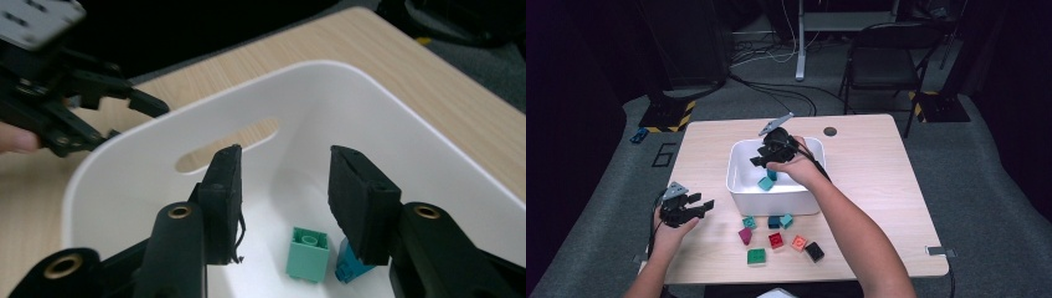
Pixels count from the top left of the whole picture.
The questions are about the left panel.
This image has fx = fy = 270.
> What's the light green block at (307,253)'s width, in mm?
~31 mm
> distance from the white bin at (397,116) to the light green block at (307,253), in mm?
~126 mm
